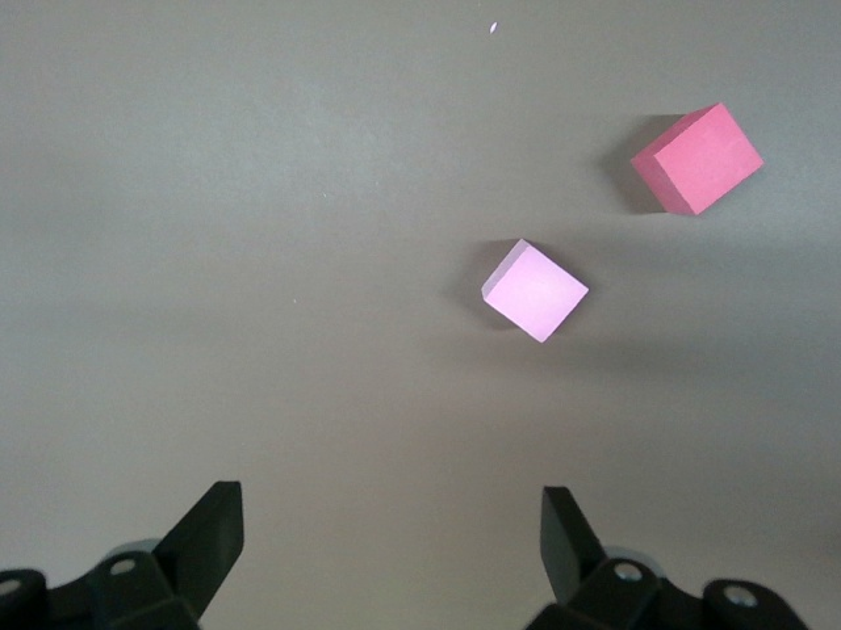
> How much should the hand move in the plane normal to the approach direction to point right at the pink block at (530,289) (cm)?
The gripper should go 9.8 cm right and 6.5 cm up.
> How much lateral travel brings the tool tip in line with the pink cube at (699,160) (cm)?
Maybe 22.2 cm right.
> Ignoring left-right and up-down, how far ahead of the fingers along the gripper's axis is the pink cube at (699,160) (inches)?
9.5 in in the pointing direction.
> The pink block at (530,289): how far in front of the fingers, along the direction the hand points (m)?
0.268 m ahead.
